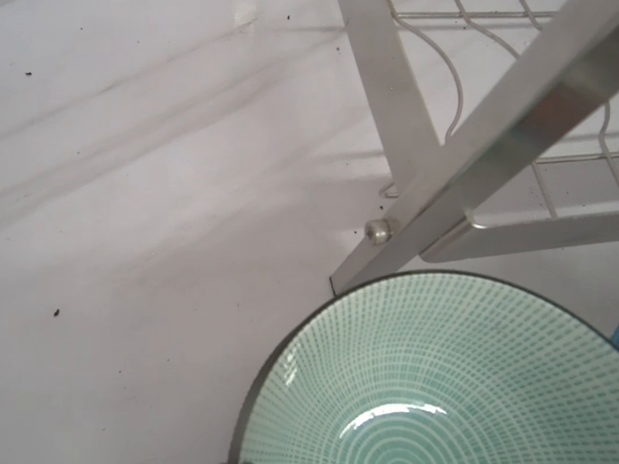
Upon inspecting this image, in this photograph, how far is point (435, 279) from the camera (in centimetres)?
12.2

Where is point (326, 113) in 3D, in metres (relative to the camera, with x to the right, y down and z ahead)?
(0.007, -0.061, 0.233)

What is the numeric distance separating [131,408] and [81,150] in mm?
121

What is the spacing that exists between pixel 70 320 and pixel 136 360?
3.4 cm

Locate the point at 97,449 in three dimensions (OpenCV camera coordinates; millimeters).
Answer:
(-83, 80, 138)

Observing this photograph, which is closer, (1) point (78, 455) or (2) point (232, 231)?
(1) point (78, 455)

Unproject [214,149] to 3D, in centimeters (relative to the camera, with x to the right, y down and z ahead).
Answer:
(-5.1, -4.0, 20.5)

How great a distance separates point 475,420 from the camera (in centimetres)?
13.3

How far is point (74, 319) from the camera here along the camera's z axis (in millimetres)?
154

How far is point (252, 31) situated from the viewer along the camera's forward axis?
0.799ft

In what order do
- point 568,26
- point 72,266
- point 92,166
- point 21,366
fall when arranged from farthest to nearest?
1. point 92,166
2. point 72,266
3. point 21,366
4. point 568,26

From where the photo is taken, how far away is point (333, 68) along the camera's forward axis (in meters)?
0.247

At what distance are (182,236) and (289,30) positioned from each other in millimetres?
143

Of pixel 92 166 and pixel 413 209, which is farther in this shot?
pixel 92 166

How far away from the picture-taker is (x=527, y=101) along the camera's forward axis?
0.091 metres

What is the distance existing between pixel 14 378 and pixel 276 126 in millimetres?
169

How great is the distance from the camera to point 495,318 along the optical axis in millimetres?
126

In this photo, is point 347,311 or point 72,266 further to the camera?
point 72,266

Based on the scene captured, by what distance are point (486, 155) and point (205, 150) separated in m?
0.140

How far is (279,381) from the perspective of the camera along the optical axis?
4.23 inches

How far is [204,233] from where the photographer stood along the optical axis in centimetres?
18.5

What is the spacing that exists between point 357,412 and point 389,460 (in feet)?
0.061

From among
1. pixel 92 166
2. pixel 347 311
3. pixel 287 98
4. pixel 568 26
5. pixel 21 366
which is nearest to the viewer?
pixel 568 26
